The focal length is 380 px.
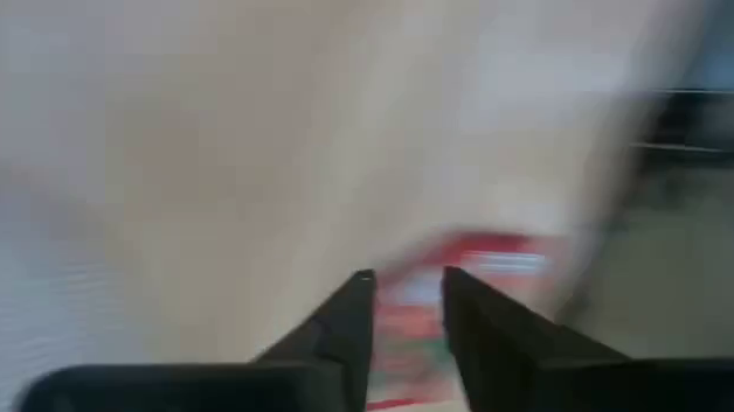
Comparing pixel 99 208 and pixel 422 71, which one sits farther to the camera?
pixel 422 71

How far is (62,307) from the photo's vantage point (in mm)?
133

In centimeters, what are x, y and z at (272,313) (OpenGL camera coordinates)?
(-4.4, -5.0, -17.5)

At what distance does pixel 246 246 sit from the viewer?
0.162 m

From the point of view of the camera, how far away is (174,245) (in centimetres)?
14.9

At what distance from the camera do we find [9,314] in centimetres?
12.6

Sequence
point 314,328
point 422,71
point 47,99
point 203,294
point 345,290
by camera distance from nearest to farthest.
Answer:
point 314,328 < point 345,290 < point 47,99 < point 203,294 < point 422,71

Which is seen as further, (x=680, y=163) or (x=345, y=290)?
(x=680, y=163)

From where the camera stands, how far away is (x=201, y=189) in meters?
0.148

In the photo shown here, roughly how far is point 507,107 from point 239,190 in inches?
5.89

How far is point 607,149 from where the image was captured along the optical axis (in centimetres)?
26.0

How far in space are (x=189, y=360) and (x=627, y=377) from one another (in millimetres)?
169

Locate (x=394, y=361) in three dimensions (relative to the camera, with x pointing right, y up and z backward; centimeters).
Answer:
(1.6, -8.9, -21.5)

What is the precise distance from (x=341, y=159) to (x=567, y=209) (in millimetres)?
171

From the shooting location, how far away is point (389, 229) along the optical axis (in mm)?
193

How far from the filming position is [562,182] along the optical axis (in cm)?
24.7

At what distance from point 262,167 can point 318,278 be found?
59mm

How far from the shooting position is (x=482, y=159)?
210 millimetres

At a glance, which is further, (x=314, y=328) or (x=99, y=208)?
(x=99, y=208)

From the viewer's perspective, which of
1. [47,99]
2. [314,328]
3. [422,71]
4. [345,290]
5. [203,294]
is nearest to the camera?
[314,328]

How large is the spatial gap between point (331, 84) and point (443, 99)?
6.0 cm

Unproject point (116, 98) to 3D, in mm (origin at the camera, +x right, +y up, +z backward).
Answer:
(-85, 37, -129)

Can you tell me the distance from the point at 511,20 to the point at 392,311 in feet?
0.546
